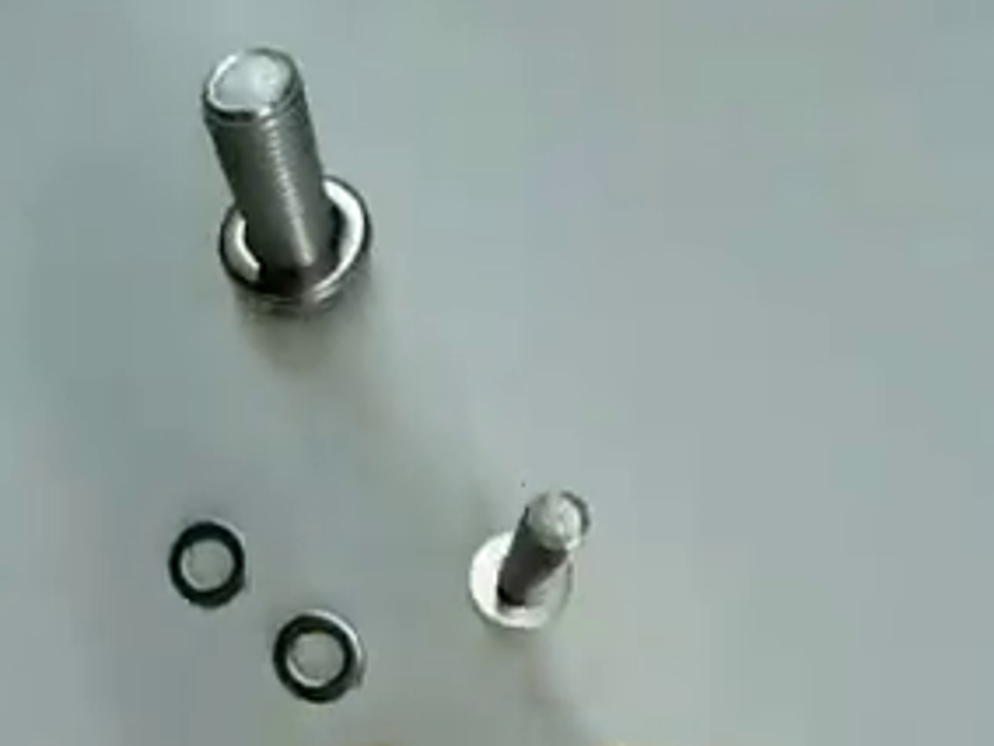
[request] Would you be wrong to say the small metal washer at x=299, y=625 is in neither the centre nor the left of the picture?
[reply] yes
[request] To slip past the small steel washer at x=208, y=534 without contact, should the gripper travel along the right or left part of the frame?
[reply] right
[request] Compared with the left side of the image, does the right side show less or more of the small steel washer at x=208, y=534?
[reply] less
